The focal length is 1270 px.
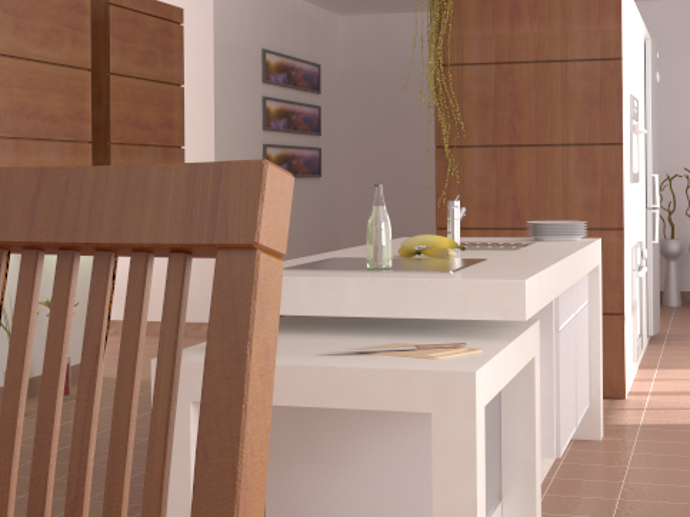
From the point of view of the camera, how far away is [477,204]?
616 cm

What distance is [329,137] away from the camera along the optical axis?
10.9 meters

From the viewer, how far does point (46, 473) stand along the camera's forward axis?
33.1 inches

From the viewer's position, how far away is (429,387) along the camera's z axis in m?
2.69

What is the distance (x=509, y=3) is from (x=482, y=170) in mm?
816

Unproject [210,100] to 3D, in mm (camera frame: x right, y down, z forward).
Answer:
(-892, -1048, 8348)

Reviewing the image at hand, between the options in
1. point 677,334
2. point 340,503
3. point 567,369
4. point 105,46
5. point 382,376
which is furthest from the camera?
point 677,334

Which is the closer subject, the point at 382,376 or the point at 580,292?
the point at 382,376

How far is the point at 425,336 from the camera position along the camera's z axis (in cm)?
325

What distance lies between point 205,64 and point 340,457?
548cm

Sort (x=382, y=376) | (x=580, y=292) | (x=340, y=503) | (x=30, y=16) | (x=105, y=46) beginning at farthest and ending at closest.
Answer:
(x=105, y=46) > (x=30, y=16) > (x=580, y=292) > (x=340, y=503) > (x=382, y=376)

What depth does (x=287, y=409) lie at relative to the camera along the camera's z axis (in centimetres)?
329

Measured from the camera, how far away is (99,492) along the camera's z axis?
4309mm

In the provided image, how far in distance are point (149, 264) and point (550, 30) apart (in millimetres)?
5410

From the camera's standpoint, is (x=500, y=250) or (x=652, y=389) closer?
(x=500, y=250)

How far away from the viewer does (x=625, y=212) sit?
6058 mm

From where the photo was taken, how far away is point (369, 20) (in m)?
11.1

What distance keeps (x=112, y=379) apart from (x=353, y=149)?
4941 millimetres

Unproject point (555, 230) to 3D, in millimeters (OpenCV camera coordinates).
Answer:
(814, -110, 4940)

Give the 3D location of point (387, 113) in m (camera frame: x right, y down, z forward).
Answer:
(0.38, -1.28, 11.10)

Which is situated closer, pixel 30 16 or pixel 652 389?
pixel 30 16

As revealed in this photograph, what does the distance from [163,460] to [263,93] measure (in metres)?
8.59

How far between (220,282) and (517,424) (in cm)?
286
